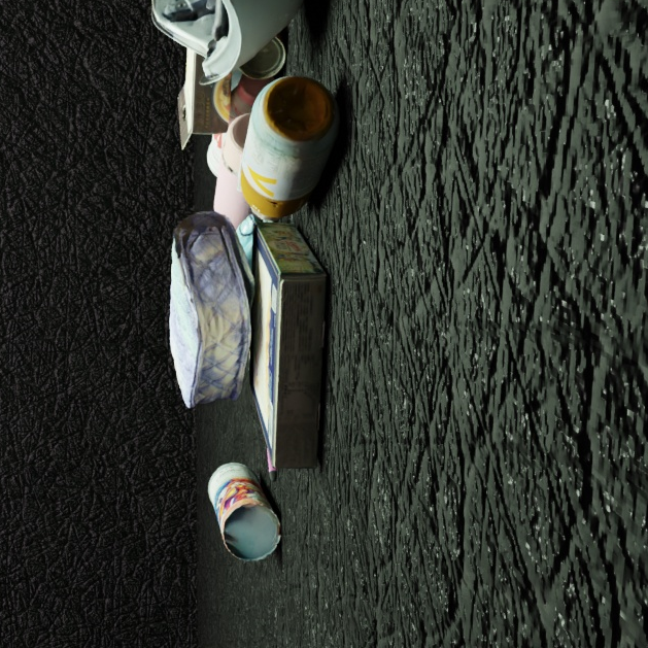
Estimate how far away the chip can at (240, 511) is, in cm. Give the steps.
Edges: (229, 463), (260, 560)
Physical span parallel to the image plane ≈ 12.9 cm
Apparent span = √((260 − 229)² + (560 − 463)²) = 102 px
Focal length ≈ 950 px
Distance from the camera = focal length × physical span ÷ apparent span = 950 × 12.9 ÷ 102 = 120.1 cm
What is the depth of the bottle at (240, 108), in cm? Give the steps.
Edges: (253, 78), (219, 176)
Physical span parallel to the image plane ≈ 12.3 cm
Apparent span = √((253 − 219)² + (176 − 78)²) = 104 px
Distance from the camera = focal length × physical span ÷ apparent span = 950 × 12.3 ÷ 104 = 112.4 cm
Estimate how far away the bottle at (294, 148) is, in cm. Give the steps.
Edges: (303, 76), (273, 219)
Physical span parallel to the image plane ≈ 12.1 cm
Apparent span = √((303 − 273)² + (219 − 76)²) = 146 px
Distance from the camera = focal length × physical span ÷ apparent span = 950 × 12.1 ÷ 146 = 78.7 cm
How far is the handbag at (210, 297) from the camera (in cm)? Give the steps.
Edges: (210, 211), (210, 402)
Physical span parallel to the image plane ≈ 19.4 cm
Apparent span = 402 − 211 = 191 px
Distance from the camera = focal length × physical span ÷ apparent span = 950 × 19.4 ÷ 191 = 96.5 cm
